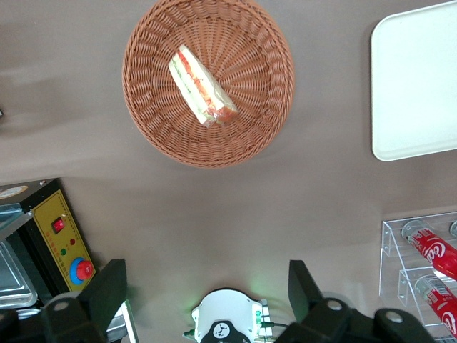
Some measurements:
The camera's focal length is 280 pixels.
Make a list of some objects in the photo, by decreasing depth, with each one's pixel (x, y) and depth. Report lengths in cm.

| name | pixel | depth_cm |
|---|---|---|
| clear acrylic rack | [401, 265] | 67.5 |
| red soda bottle | [440, 299] | 52.5 |
| red soda bottle | [442, 256] | 52.2 |
| white tray | [414, 52] | 49.2 |
| brown wicker basket | [237, 41] | 48.3 |
| wrapped sandwich | [200, 90] | 42.8 |

